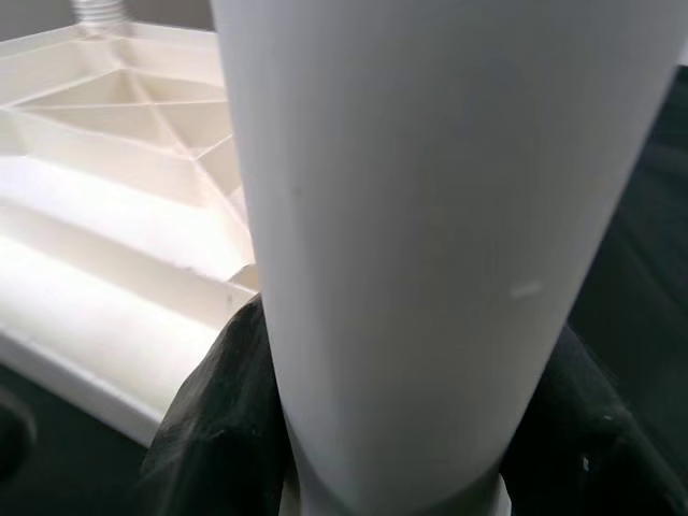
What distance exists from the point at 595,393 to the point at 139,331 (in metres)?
0.167

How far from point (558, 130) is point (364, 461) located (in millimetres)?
46

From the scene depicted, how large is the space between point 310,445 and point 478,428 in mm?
23

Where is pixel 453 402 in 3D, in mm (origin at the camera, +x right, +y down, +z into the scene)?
(13, 18, 52)

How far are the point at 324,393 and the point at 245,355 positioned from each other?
0.050ft

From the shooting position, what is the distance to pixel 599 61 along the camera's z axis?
41 millimetres

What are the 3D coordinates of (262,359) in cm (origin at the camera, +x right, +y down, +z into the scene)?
(-1.2, 1.5, 6.3)

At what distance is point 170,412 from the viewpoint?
0.198ft

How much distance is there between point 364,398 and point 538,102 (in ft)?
0.125

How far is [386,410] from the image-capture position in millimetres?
53

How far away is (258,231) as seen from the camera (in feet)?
0.182

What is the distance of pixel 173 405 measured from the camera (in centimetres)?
6.1

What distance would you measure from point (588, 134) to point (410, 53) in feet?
0.068

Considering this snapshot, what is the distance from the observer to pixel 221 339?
0.069 metres

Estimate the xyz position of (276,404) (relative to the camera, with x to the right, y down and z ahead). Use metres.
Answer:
(-0.009, 0.021, 0.060)

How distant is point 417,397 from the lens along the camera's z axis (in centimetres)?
5.2

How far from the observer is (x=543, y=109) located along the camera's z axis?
1.69 inches

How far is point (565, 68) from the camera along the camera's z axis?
1.61 inches
